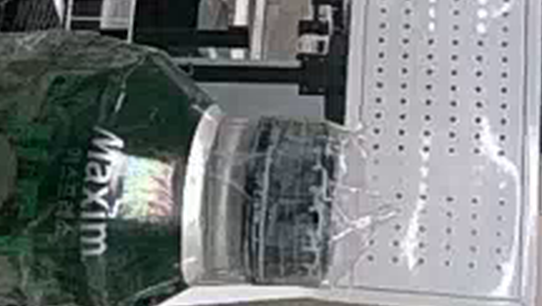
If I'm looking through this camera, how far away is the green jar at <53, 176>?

~3.8 inches

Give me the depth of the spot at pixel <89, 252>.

~3.8 inches

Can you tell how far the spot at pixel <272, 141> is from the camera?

~4.1 inches

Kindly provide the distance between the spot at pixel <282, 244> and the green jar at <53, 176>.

~1.7 inches

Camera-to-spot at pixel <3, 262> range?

~3.9 inches

